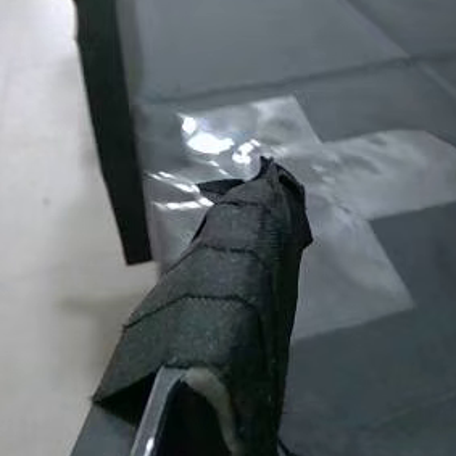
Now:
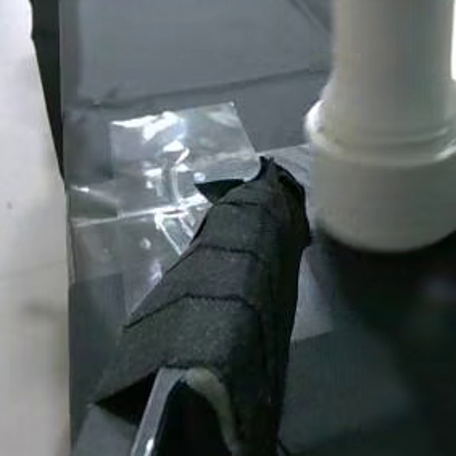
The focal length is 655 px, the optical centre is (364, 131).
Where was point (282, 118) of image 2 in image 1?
[344, 111]
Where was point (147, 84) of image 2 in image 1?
[210, 80]
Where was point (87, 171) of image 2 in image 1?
[163, 160]
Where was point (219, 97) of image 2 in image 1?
[281, 92]
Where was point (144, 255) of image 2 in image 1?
hidden
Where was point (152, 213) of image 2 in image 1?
hidden
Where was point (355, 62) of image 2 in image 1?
moved
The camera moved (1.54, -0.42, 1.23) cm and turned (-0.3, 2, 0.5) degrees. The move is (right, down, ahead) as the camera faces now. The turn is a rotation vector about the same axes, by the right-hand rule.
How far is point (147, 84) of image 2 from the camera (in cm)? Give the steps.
In image 1: (210, 80)
Lens distortion: small
With the camera's turn undone = (210, 80) rotated by (0.3, -2, -0.5) degrees = (185, 78)
Shift in x = 185 − 147 = 38 px
Pixels from centre = 185 − 364 = -179 px
Depth = (focal length × move right − pixels from centre × move ahead) / shift = (655 × 1.54 − (-179) × 1.23) / 38 = (1008.7 − (-220.17)) / 38 = 1228.87 / 38 = 32.3 cm
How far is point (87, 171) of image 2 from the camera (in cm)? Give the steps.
In image 1: (163, 160)
Lens distortion: small
With the camera's turn undone = (163, 160) rotated by (0.3, -2, -0.5) degrees = (138, 159)
Shift in x = 138 − 87 = 51 px
Pixels from centre = 138 − 364 = -226 px
Depth = (focal length × move right − pixels from centre × move ahead) / shift = (655 × 1.54 − (-226) × 1.23) / 51 = (1008.7 − (-277.98)) / 51 = 1286.68 / 51 = 25.2 cm
